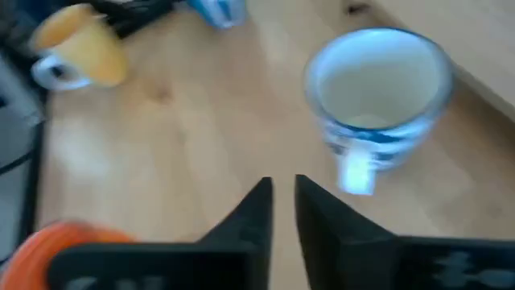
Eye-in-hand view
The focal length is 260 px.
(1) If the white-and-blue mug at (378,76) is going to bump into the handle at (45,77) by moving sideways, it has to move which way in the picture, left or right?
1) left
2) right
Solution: 1)
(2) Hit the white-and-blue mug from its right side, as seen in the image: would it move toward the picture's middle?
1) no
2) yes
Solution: 2)
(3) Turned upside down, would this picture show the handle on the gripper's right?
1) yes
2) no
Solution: 1)
